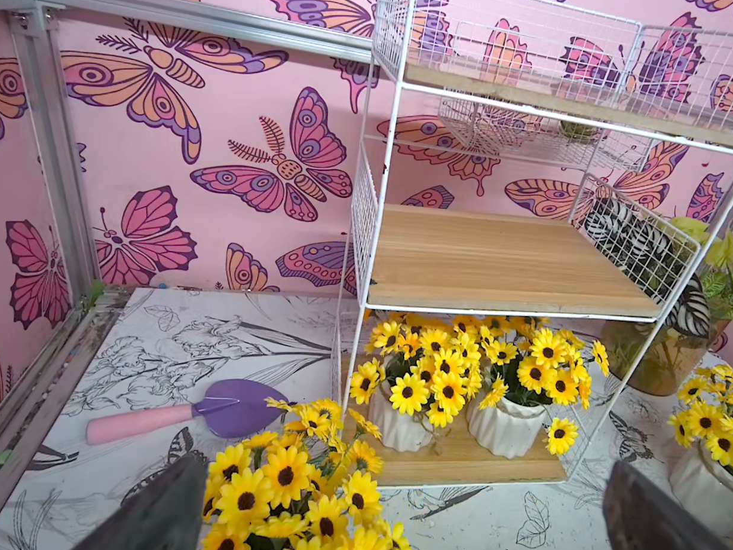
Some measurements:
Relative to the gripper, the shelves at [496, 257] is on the right.
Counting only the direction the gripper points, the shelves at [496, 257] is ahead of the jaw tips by 31.5 cm.
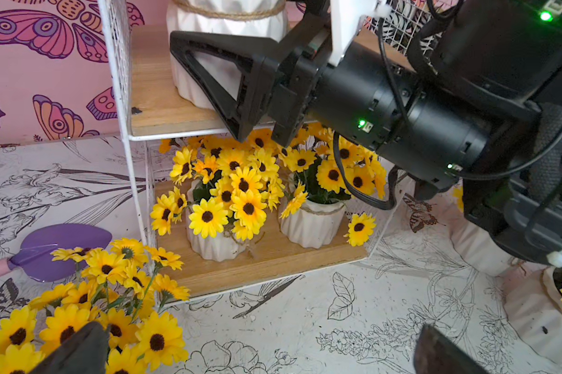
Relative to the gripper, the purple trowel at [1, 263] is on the left.
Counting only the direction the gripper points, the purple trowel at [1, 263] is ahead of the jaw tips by 21.9 cm.
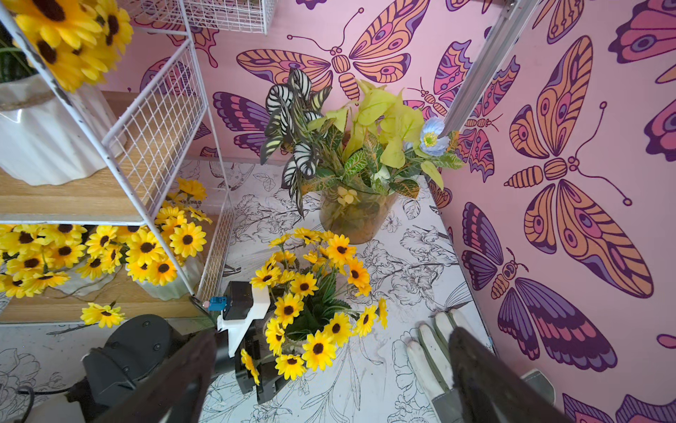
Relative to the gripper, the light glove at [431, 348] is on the right.
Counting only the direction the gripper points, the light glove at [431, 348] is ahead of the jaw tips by 19.9 cm.
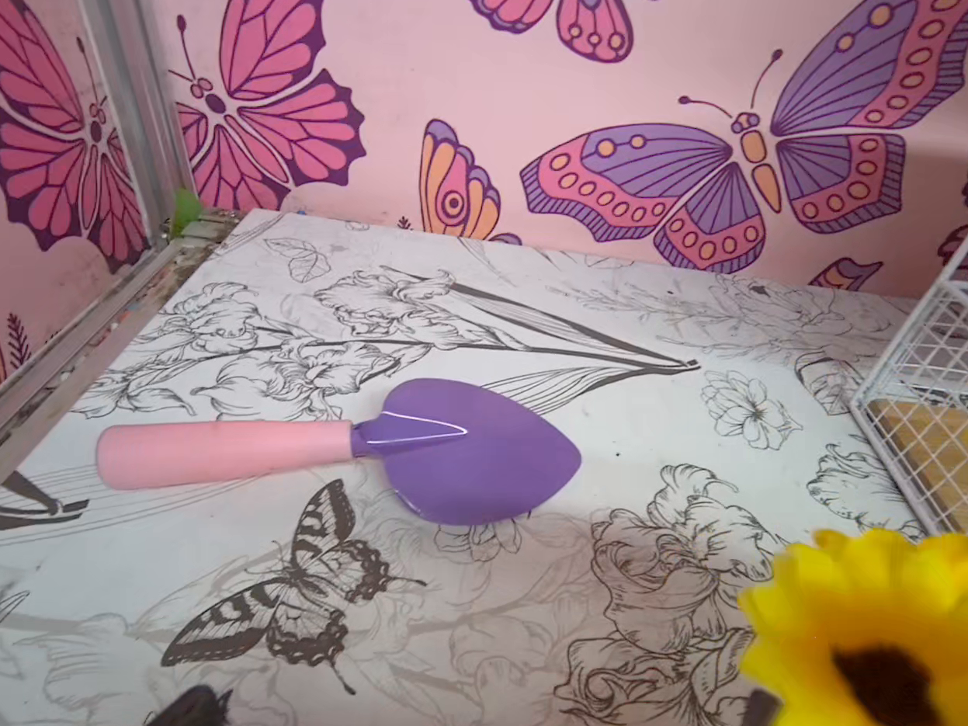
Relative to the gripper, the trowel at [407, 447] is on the left.
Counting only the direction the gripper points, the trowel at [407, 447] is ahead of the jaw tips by 13.5 cm.
